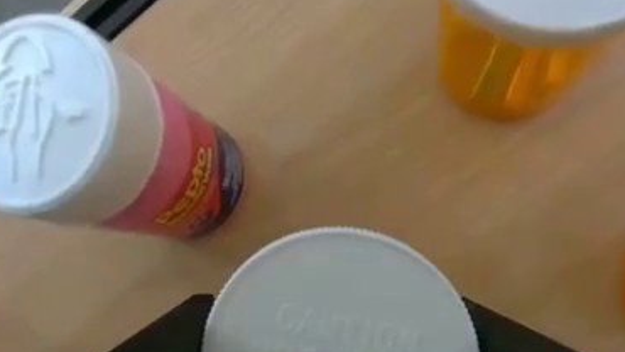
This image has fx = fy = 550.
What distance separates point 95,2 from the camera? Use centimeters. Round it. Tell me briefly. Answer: Relative to the camera, point 95,2 sits at a depth of 23 centimeters.
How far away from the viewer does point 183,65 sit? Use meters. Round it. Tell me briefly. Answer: Relative to the camera, point 183,65 sits at a depth of 0.19 meters.
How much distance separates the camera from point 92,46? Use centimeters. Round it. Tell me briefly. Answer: Relative to the camera, point 92,46 sits at a depth of 9 centimeters.
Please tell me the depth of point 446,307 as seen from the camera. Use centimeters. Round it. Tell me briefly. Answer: Point 446,307 sits 9 centimeters from the camera.
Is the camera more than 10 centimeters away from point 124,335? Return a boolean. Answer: True
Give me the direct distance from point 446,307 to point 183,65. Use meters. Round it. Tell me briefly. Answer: The real-world distance between point 446,307 and point 183,65 is approximately 0.14 meters.
